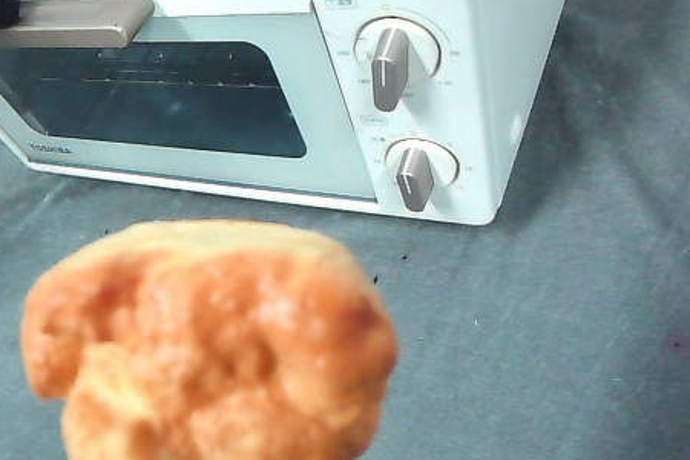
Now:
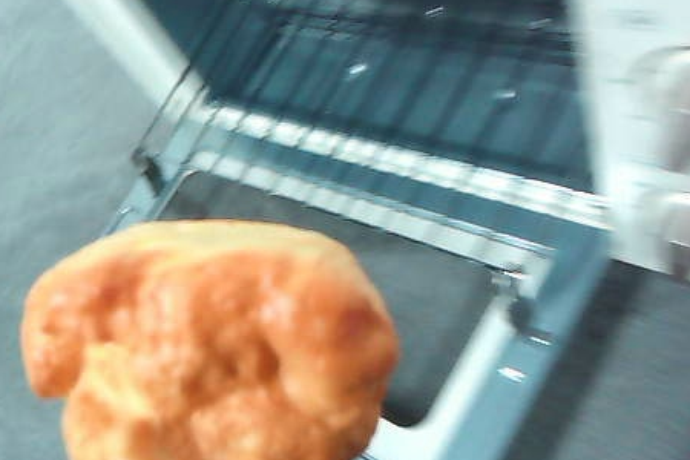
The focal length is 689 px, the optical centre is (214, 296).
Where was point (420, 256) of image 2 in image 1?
hidden
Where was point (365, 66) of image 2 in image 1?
[179, 104]
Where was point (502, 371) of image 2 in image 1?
hidden
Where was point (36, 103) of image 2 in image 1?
out of view
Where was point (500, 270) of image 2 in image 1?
hidden
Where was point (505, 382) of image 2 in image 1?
hidden
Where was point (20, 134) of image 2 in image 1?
out of view
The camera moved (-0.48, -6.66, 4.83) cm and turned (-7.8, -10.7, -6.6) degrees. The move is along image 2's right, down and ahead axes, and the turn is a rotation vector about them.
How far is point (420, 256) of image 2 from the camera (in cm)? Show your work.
Same point in image 1: hidden, so can't triangulate
Estimated depth ≈ 39.7 cm
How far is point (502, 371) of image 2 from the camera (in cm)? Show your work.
Same point in image 1: hidden, so can't triangulate
Estimated depth ≈ 30.9 cm
